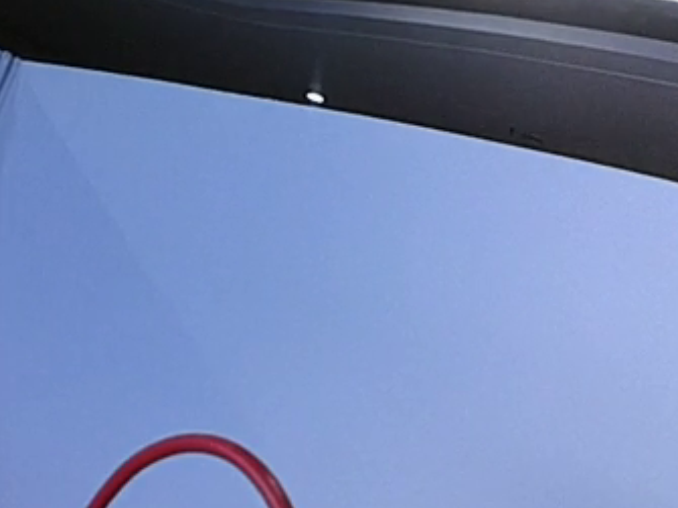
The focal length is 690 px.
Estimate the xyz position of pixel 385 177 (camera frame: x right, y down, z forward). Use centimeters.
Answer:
(4.1, -6.7, 59.6)

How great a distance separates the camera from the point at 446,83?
289.3cm

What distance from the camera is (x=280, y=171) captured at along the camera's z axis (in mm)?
644

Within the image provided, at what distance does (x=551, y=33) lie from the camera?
2.461 meters

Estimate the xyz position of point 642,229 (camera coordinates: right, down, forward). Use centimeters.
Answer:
(23.2, -1.6, 49.1)

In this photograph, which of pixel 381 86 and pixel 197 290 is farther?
pixel 381 86

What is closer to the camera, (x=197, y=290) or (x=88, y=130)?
(x=197, y=290)

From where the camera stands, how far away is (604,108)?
2.537 meters

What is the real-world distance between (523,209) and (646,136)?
2238 millimetres

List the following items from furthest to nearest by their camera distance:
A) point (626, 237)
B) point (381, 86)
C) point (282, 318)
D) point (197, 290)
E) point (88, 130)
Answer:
point (381, 86) > point (88, 130) > point (197, 290) > point (282, 318) > point (626, 237)

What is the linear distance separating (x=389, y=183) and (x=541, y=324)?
0.592ft

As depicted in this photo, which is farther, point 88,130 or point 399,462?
point 88,130

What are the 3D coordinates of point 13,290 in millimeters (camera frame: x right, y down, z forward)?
(-398, 49, 778)

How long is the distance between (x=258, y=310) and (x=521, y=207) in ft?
0.826

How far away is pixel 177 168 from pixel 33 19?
3.379m

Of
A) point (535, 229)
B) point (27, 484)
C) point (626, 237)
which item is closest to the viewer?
point (626, 237)

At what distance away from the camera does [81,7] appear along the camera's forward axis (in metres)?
3.341

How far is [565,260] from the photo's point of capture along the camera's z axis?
0.514m

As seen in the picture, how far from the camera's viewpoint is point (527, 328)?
20.36 inches

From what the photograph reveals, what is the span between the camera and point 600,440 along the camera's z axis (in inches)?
18.78

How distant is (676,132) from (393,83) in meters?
1.285

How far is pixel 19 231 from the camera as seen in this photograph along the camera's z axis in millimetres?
794

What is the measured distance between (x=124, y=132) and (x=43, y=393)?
1.032 feet
